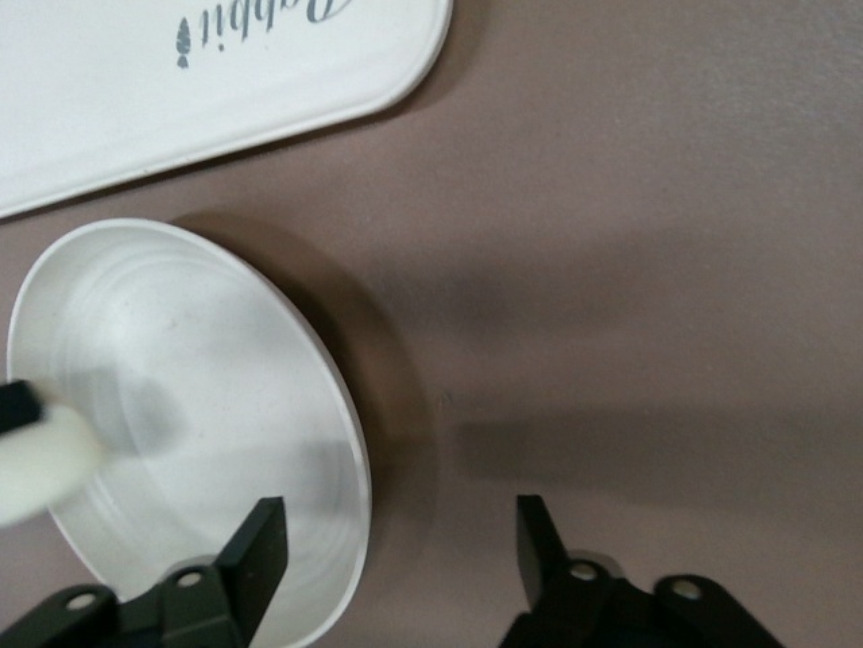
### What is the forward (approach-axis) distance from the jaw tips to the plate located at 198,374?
About 7.8 cm

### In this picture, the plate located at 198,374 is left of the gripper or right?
Left

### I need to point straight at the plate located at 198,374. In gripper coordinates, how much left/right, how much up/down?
9.6 cm left and 2.9 cm up

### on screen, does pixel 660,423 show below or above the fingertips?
Above

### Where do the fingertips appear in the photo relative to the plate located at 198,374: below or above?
Below

